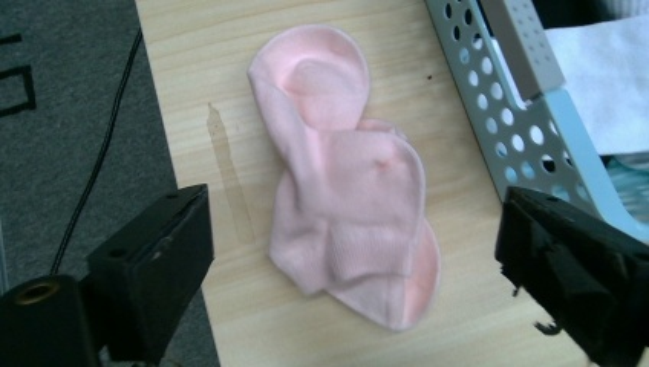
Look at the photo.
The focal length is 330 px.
1. Need depth of the white cloth seen at column 605, row 84 from the camera. Use cm. Just the number.
19.9
2. Determine whether the basket seen at column 496, row 115 is located at a distance greater than 40cm from the camera. Yes or no?
No
3. Check which of pixel column 444, row 57 and the pink socks seen at column 348, row 184 is farther from the camera.
pixel column 444, row 57
4. How far away does pixel column 72, row 190 sit from the point where this was shot in cm? Just the number.
81.6
5. Guess how far pixel column 5, row 256 is from the lens. Use cm. Just the number.
79.0
6. Pixel column 380, row 233 — depth in cm? Just the number.
19.4
